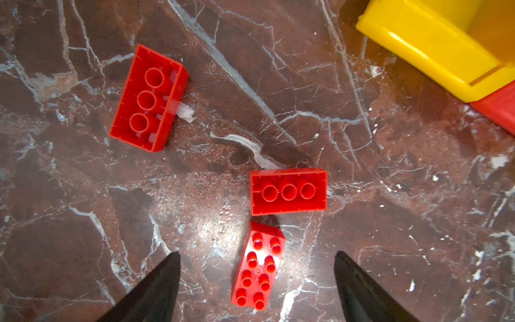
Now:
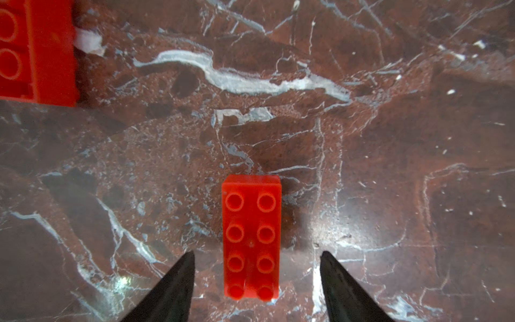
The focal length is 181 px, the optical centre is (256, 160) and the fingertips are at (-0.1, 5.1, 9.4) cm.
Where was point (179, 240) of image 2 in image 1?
[201, 256]
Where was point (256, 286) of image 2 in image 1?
[255, 300]
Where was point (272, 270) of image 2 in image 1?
[268, 291]
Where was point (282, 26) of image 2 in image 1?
[305, 144]
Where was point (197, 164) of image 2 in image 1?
[231, 208]
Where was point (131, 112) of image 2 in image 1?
[197, 163]
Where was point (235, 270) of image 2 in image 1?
[246, 287]
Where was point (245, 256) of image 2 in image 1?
[254, 279]
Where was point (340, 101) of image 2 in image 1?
[326, 194]
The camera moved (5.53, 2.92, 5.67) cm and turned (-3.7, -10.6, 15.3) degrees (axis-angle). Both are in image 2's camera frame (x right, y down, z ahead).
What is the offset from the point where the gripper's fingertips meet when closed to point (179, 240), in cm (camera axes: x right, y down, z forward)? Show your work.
Match in image 1: (201, 256)
Lens distortion: small
Without the rotation = (201, 256) rotated by (3.7, 10.6, -15.3) degrees = (261, 246)
Parallax in x = 261 - 179 = 82 px
Pixels from centre = 261 - 256 = 5 px
Depth = (focal length * move right - pixels from centre * move ahead) / parallax = (181 * 5.53 - 5 * 5.67) / 82 = (1000.93 - 28.35) / 82 = 972.58 / 82 = 11.9 cm
Right of the camera ≈ -5.1 cm
Down from the camera ≈ 4.9 cm
From the fingertips = (right, down, depth) - fingertips = (-5.1, 4.9, 11.9) - (-0.1, 5.1, 9.4) = (-5.0, -0.2, 2.5) cm
Between the fingers? no
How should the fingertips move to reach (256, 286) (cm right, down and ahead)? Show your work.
Match in image 1: (255, 300)
Lens distortion: small
Without the rotation = (255, 300) rotated by (3.7, 10.6, -15.3) degrees = (323, 278)
Parallax in x = 323 - 256 = 67 px
Pixels from centre = 323 - 256 = 67 px
Depth = (focal length * move right - pixels from centre * move ahead) / parallax = (181 * 5.53 - 67 * 5.67) / 67 = (1000.93 - 379.89) / 67 = 621.04 / 67 = 9.3 cm
Right of the camera ≈ 0.0 cm
Down from the camera ≈ 6.1 cm
From the fingertips = (right, down, depth) - fingertips = (0.0, 6.1, 9.3) - (-0.1, 5.1, 9.4) = (0.1, 1.0, -0.1) cm
Between the fingers? yes
